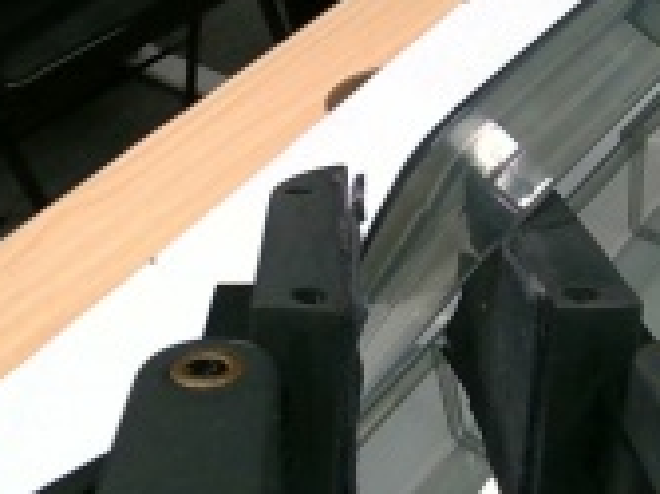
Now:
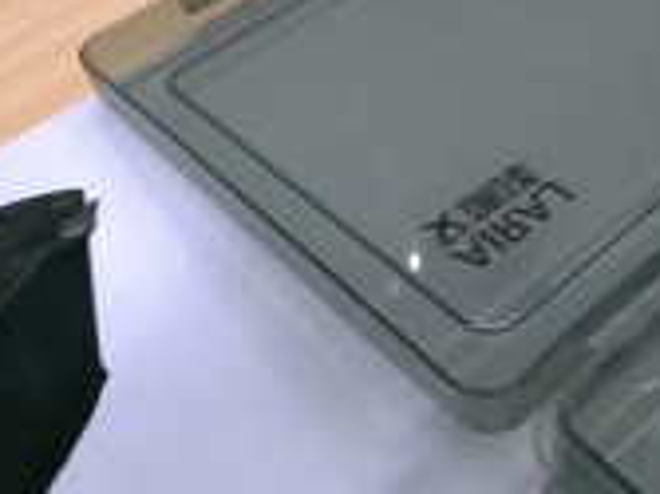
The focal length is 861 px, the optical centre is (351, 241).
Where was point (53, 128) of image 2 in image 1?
[23, 371]
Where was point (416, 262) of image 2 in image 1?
hidden
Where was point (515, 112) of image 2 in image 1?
hidden
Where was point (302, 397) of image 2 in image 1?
out of view
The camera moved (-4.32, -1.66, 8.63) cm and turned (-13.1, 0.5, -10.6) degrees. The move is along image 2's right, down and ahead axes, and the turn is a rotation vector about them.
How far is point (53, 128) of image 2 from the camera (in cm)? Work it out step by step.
In image 1: (23, 371)
Lens distortion: small
Corrected for the turn = (23, 371) rotated by (13.1, -0.5, 10.6) degrees = (14, 111)
Shift in x = 14 - 53 = -39 px
Pixels from centre = 14 - 351 = -337 px
Depth = (focal length * move right - pixels from centre * move ahead) / shift = (861 * (-4.32) - (-337) * 8.63) / (-39) = (-3719.52 - (-2908.31)) / (-39) = -811.21 / (-39) = 20.8 cm
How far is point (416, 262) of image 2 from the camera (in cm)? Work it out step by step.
In image 1: hidden, so can't triangulate
Depth by eye ≈ 16.0 cm
